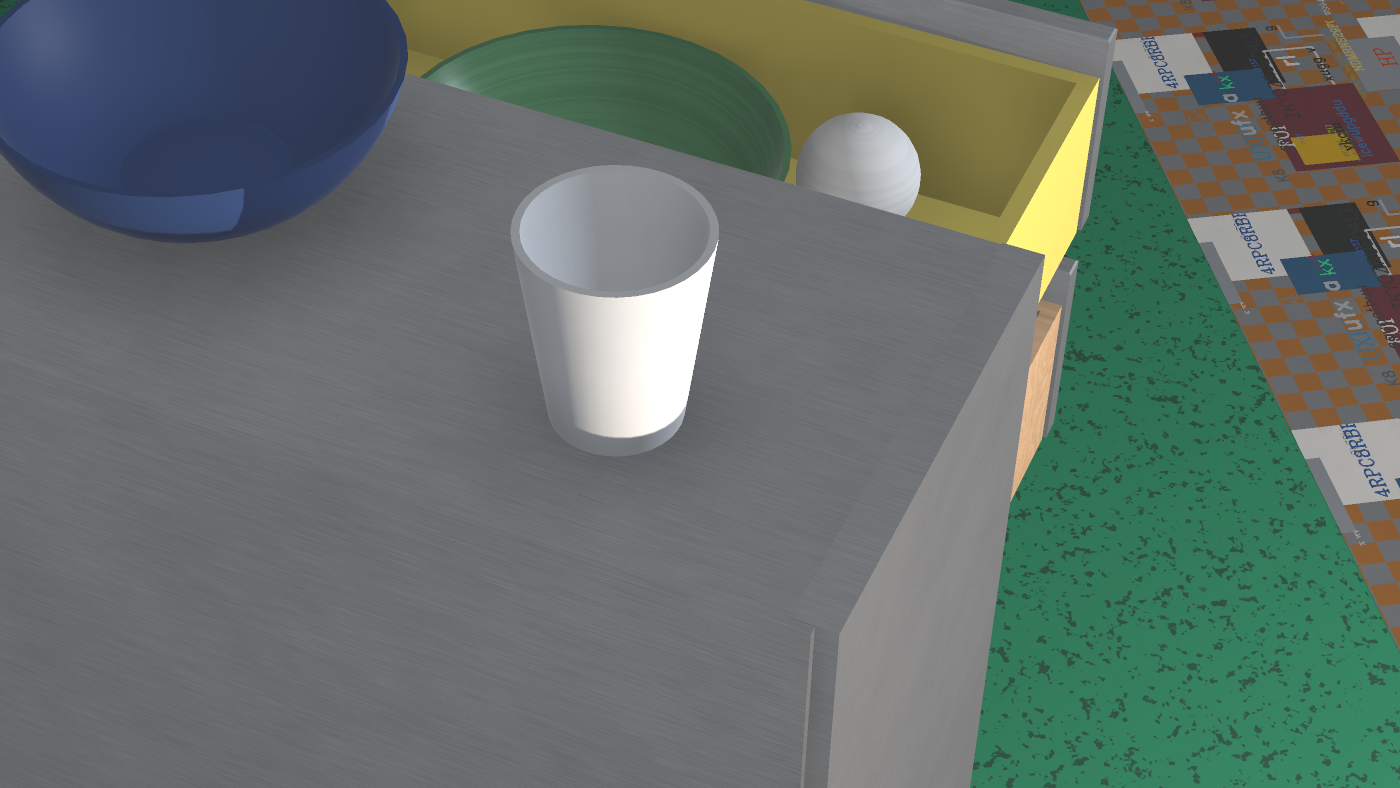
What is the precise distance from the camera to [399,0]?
1.254 meters

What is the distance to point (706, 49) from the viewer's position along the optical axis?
3.885 ft

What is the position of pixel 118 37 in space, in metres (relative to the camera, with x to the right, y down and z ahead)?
(-0.232, -0.142, 1.015)

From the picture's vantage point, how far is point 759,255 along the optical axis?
96.7 cm

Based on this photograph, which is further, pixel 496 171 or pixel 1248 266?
pixel 1248 266

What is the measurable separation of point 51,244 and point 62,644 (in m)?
0.170

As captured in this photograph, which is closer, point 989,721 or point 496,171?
point 496,171

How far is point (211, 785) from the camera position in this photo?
3.438 feet

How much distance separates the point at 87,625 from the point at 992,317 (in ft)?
1.237

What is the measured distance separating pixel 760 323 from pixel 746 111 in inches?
9.96

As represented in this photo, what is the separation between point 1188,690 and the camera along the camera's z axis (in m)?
1.500

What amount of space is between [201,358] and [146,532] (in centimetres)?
7.6

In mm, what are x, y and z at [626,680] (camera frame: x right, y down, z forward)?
(-26, 100, 885)

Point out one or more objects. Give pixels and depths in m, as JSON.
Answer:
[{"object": "ball", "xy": [861, 162], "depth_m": 1.130}]

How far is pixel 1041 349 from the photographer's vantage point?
118.6cm

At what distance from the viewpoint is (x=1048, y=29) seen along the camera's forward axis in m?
1.115

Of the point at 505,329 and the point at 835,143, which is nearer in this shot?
the point at 505,329

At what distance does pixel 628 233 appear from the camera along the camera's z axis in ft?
2.905
